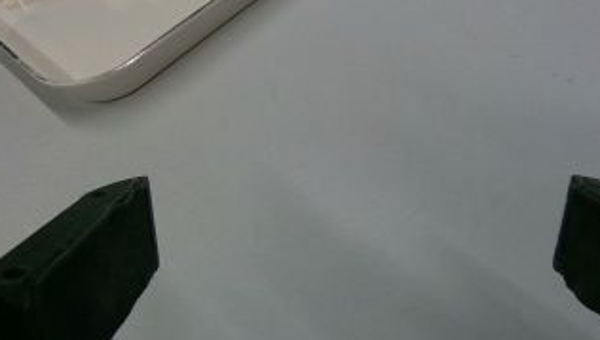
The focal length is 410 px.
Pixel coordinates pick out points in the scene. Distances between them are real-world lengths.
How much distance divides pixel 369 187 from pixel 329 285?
0.122 feet

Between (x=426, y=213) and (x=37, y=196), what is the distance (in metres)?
0.147

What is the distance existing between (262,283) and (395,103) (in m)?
0.085

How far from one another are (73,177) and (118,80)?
4.4 centimetres

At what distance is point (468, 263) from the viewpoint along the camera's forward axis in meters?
0.123

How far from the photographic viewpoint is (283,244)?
0.136m

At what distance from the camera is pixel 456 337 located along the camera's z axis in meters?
0.113

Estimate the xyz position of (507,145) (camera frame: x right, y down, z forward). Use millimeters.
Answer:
(74, -9, 144)

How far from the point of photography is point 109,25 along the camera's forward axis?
0.216 meters

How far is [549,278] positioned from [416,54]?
0.102 m

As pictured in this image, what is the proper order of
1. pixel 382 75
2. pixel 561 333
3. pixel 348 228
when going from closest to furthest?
pixel 561 333 → pixel 348 228 → pixel 382 75

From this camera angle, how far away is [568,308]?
0.368 ft

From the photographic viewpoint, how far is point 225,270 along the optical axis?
0.134 m

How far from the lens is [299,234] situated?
137mm

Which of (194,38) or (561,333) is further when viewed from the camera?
(194,38)

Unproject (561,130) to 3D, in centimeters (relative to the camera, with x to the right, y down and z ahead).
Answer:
(9.4, -1.4, 14.3)

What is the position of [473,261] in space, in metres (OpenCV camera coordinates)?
(0.053, 0.028, 0.123)

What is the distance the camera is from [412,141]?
150 mm

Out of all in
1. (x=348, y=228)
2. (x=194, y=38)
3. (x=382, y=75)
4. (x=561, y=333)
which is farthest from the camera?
(x=194, y=38)

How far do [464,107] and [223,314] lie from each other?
11.4cm

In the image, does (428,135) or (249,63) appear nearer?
(428,135)

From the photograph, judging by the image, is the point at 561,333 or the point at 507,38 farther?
the point at 507,38

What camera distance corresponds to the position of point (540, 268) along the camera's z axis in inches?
4.69
